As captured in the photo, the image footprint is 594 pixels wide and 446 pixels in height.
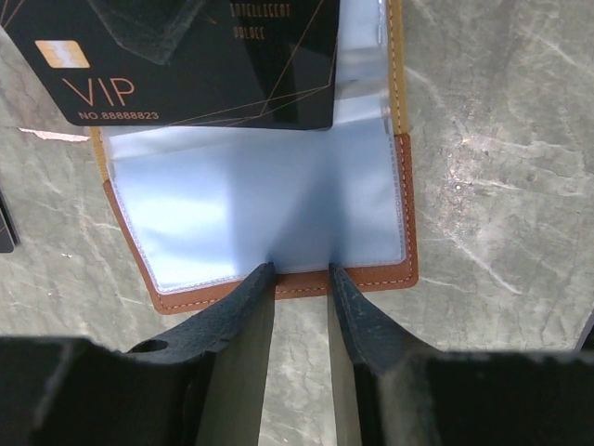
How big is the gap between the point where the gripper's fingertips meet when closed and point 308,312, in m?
0.023

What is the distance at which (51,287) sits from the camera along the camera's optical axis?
17.2 cm

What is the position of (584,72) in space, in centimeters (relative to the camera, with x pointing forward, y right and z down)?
(11.7, 8.7, -4.6)

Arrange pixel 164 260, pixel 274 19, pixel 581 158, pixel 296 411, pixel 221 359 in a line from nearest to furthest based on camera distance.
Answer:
pixel 221 359
pixel 274 19
pixel 581 158
pixel 164 260
pixel 296 411

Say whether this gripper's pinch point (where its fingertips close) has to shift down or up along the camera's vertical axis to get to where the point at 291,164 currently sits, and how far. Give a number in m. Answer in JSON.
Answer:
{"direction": "up", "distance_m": 0.038}

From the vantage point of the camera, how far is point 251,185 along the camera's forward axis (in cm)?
13.9

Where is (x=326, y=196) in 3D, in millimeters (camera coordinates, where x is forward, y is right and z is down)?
(138, 10, -9)

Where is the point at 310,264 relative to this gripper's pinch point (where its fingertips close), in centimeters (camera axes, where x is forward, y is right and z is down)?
(0.1, 0.4, -0.3)

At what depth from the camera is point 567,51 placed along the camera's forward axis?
0.115m

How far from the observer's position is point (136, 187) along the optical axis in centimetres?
14.4

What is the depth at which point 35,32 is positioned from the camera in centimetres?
10.3

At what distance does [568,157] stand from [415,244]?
5.8 cm

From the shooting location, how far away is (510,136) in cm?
12.7

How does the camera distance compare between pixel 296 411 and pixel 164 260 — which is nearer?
pixel 164 260

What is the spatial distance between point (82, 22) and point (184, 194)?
0.195 feet

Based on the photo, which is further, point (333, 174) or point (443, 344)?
point (443, 344)

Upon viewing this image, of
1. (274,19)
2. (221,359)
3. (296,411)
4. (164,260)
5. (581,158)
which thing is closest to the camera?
(221,359)

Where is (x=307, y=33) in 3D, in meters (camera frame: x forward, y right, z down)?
(0.102, 0.003, -0.048)

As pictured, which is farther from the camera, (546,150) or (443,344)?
(443,344)

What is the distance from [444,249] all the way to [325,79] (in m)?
0.076

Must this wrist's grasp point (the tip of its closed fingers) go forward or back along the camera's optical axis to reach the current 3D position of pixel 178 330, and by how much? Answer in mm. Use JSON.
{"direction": "back", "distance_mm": 63}

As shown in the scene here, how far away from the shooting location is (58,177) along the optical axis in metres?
0.150

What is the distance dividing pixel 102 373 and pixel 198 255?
0.116 metres

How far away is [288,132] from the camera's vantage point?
131mm

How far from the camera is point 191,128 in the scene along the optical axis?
133 mm

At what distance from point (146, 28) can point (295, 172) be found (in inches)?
2.37

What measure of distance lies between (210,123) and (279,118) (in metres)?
0.022
